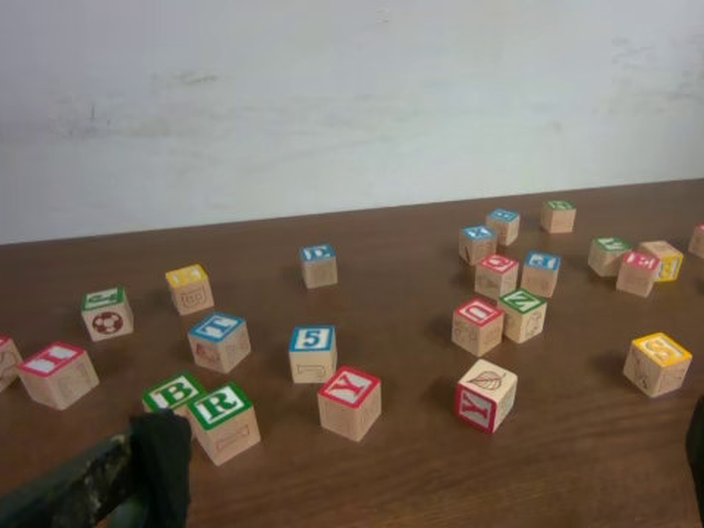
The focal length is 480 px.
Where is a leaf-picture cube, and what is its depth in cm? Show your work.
Position in the image: (487, 383)
Endpoints: (471, 422), (498, 367)
Apparent span = sqrt((498 - 471)**2 + (422 - 367)**2) = 61 px
True span ~ 4.1 cm
Depth = focal length * true span / apparent span = 480 * 4.1 / 61 = 32.3 cm
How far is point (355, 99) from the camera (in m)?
0.570
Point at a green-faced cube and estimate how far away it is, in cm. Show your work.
Position in the image: (106, 307)
Endpoints: (101, 290), (112, 336)
Apparent span = sqrt((112 - 101)**2 + (336 - 290)**2) = 47 px
True span ~ 3.9 cm
Depth = focal length * true span / apparent span = 480 * 3.9 / 47 = 39.8 cm
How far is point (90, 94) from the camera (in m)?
0.493
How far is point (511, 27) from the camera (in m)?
0.580
